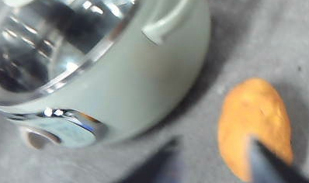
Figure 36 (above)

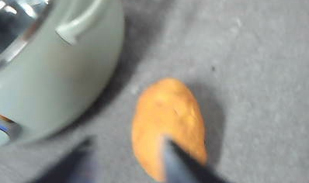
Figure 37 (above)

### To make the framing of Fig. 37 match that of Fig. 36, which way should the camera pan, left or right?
left

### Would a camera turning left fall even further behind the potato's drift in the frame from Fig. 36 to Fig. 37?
no

